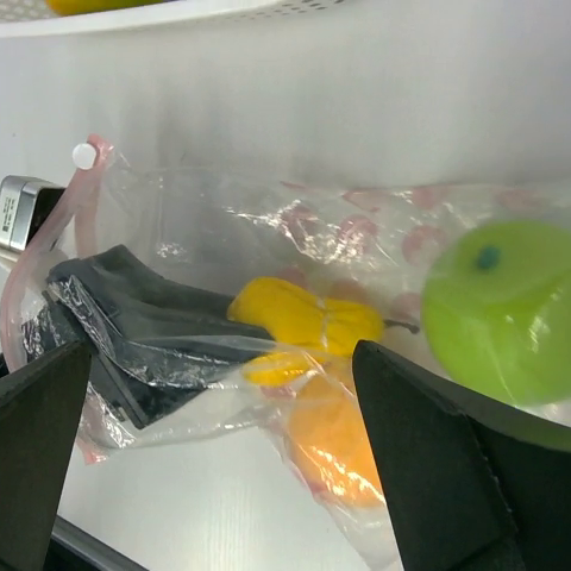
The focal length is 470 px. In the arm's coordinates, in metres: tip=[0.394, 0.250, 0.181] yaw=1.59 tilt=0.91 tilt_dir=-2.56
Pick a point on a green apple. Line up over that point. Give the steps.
Green apple: pixel (512, 296)
Spot straight below the gripper: (379, 289)
Gap right in the picture ≈ 0.073 m
Gap up in the picture ≈ 0.010 m
Picture right, in the arm's axes = (cos(yaw), sin(yaw)) = (cos(1.59), sin(1.59)) = (-0.019, 1.000)
Picture up, in the arm's axes = (-sin(yaw), cos(yaw)) = (-1.000, -0.019)
Move = gap right × picture right + gap up × picture up = 0.073 × (-0.019, 1.000) + 0.010 × (-1.000, -0.019) = (-0.011, 0.073) m
New position = tip + move = (0.394, 0.250) + (-0.011, 0.073) = (0.383, 0.323) m
Length of the move = √((-0.011)² + 0.073²) = 0.074 m
Lined up already (within 0.02 m)? 0.074 ≥ 0.02, so no
